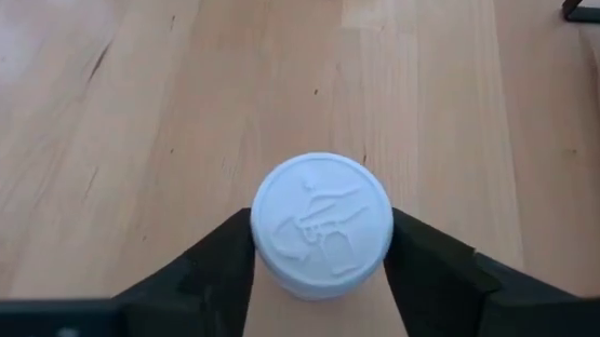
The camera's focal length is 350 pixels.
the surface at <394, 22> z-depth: 217 mm
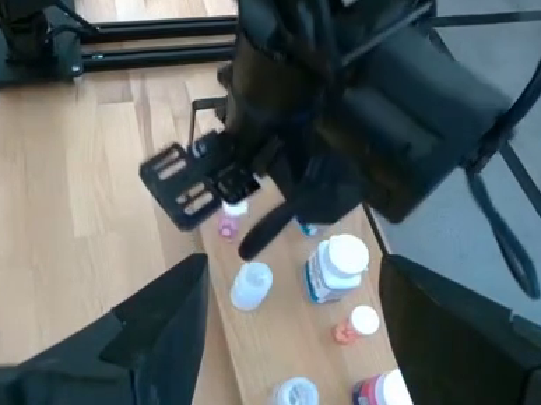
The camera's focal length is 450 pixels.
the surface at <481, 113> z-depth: 186 mm
